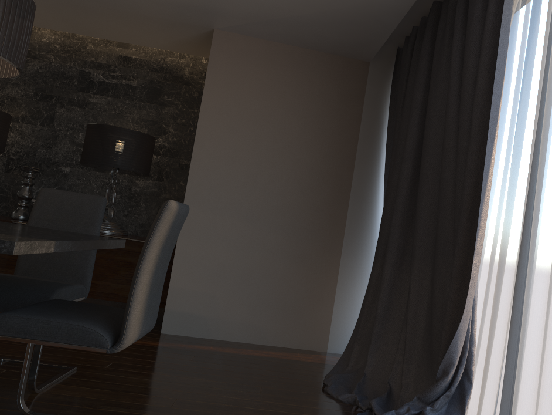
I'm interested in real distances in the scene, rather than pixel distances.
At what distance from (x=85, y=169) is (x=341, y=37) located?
2.85 m

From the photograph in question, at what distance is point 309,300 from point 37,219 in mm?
2137

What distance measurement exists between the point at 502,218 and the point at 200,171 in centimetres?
251

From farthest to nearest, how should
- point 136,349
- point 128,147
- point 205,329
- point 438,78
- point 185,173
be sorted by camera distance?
point 185,173 → point 128,147 → point 205,329 → point 136,349 → point 438,78

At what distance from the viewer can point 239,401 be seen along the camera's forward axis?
2.78 m

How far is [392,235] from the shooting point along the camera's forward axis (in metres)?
3.38

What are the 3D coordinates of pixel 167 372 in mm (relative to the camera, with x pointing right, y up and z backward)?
(-632, -973, -3161)

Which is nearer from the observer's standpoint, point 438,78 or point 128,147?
point 438,78

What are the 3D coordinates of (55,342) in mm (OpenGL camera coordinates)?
(-759, -469, -1909)

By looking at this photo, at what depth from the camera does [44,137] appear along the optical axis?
530cm

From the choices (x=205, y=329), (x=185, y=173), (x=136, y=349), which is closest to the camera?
(x=136, y=349)

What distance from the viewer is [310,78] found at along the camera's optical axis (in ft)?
14.4

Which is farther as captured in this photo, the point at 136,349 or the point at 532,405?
the point at 136,349

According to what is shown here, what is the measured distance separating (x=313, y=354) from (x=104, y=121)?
10.0ft

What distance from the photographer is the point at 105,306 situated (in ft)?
7.49

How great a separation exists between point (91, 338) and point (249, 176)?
2547 millimetres

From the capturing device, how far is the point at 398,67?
4.41m

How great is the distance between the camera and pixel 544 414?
197 cm

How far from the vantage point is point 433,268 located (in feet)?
9.89

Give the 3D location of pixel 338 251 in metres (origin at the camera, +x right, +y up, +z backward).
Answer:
(0.53, -0.37, -4.32)

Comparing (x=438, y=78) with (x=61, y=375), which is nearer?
(x=61, y=375)

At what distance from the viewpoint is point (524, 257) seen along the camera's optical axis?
89.9 inches

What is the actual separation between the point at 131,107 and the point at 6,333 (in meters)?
3.72
